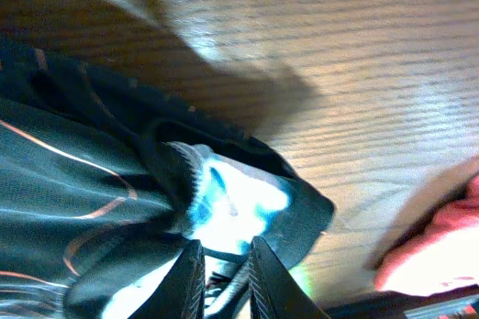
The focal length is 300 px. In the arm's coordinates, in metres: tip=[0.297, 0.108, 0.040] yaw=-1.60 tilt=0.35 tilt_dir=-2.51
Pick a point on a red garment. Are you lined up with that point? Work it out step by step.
Red garment: pixel (464, 253)
Going straight down, the gripper lands at: (199, 154)
Gap right in the image ≈ 0.192 m
Gap up in the image ≈ -0.114 m
Image right, in the arm's axes = (cos(yaw), sin(yaw)) = (cos(-1.60), sin(-1.60)) = (-0.029, -1.000)
Image up, in the arm's axes = (-sin(yaw), cos(yaw)) = (1.000, -0.029)
Move = gap right × image right + gap up × image up = 0.192 × (-0.029, -1.000) + (-0.114) × (1.000, -0.029) = (-0.120, -0.189) m
Target = tip + move = (0.297, 0.108) + (-0.120, -0.189) = (0.177, -0.081) m
Distance to move = √((-0.120)² + (-0.189)²) = 0.224 m
Lined up (within 0.02 m)? 0.224 ≥ 0.02, so no
